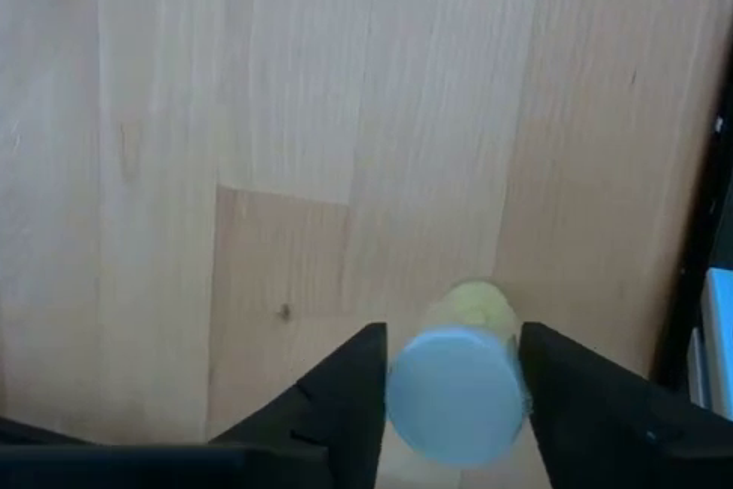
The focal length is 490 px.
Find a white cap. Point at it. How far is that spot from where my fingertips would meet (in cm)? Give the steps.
Where the fingertips would meet: pixel (450, 347), depth ≈ 11.0 cm
White cap: pixel (456, 402), depth ≈ 9.0 cm
Forward = object depth − fingertip depth = 9.0 − 11.0 = -2.0 cm
Right of the fingertips ≈ -0.1 cm
Down from the fingertips ≈ 0.7 cm
Straight-line distance = √(forward² + right² + down²) = √((-2.0)² + (-0.1)² + 0.7²) = 2.1 cm
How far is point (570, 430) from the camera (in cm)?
7.7
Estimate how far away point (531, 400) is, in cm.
9.2
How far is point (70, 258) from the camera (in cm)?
17.9
